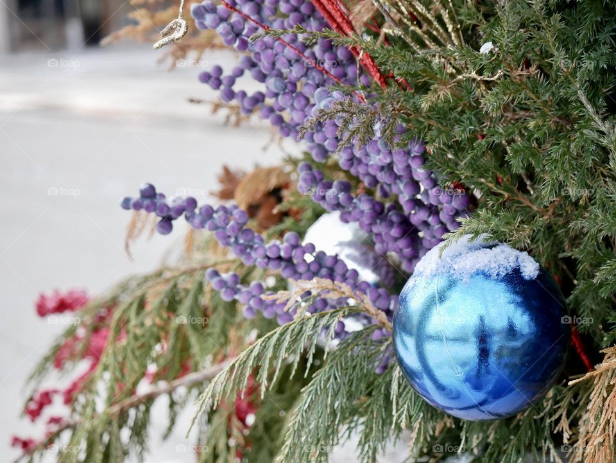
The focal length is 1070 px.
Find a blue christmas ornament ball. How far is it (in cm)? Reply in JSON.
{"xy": [480, 329], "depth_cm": 45.9}
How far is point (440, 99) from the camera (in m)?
0.46
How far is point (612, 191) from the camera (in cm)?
44.6
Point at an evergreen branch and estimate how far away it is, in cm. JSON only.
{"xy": [270, 350], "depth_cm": 49.3}
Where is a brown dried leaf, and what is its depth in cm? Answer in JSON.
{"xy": [328, 293], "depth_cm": 50.8}
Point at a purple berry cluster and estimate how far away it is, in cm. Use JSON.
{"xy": [260, 257], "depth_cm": 52.4}
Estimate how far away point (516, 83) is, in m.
0.45
